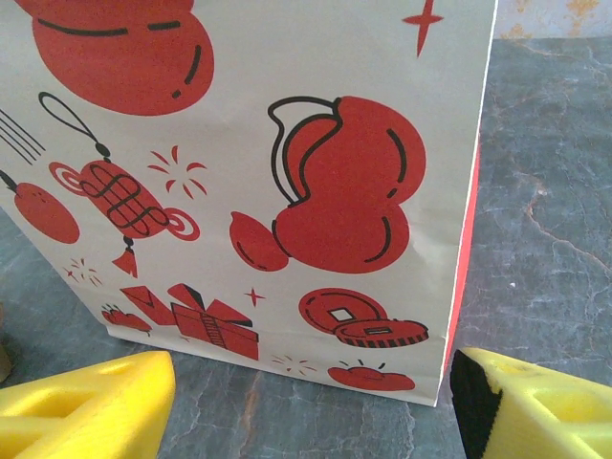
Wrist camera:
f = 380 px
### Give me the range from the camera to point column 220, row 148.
11.1 cm

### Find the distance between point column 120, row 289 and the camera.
19.1 cm

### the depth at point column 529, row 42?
49.2 cm

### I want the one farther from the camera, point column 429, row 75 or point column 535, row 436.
point column 429, row 75

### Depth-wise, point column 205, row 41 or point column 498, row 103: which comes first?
point column 205, row 41

